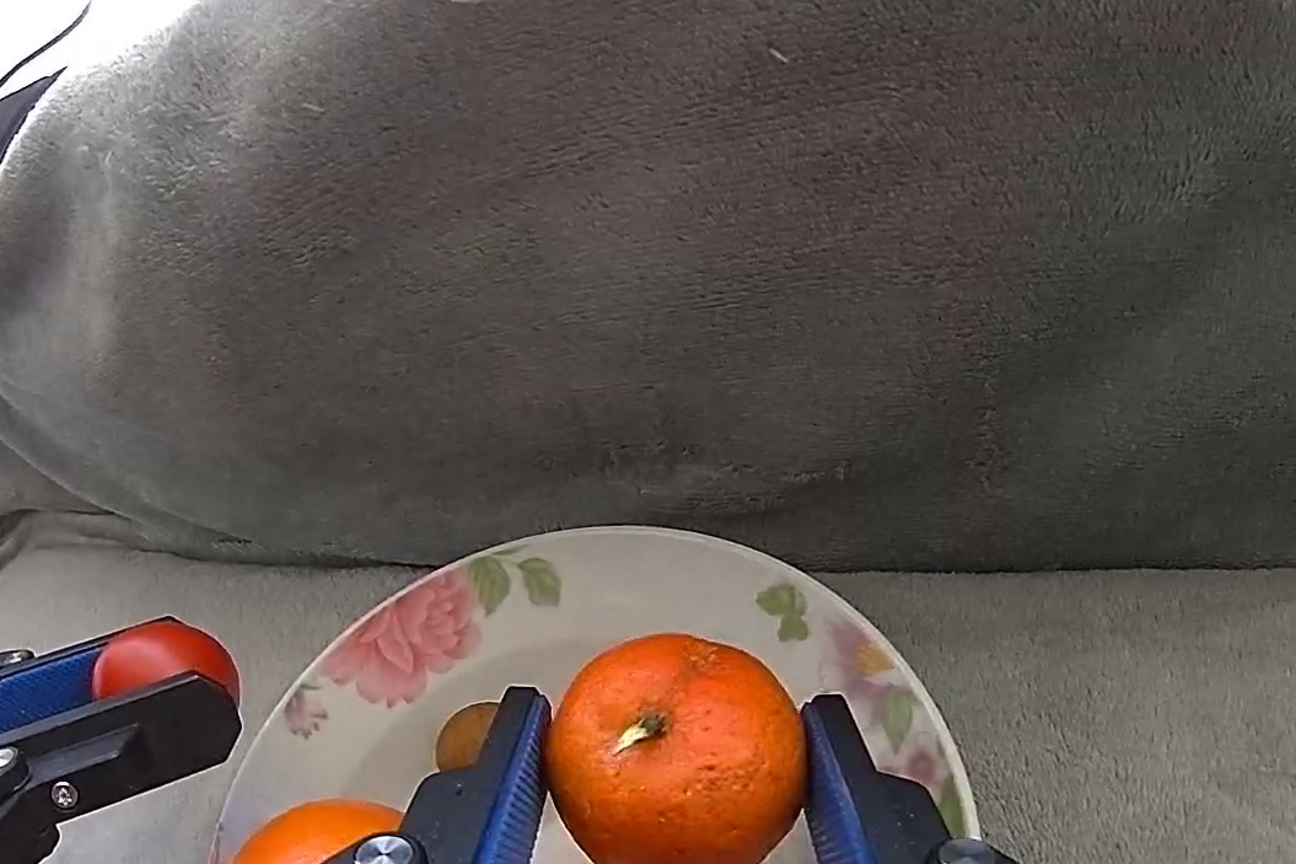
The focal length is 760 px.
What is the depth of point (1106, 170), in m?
0.101
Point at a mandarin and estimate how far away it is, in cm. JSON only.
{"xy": [678, 740], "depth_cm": 10.2}
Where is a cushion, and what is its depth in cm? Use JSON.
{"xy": [1184, 756], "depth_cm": 13.9}
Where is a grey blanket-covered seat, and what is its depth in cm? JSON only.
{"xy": [1075, 202], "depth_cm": 10.8}
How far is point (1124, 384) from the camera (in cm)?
13.4
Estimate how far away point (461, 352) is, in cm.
17.0
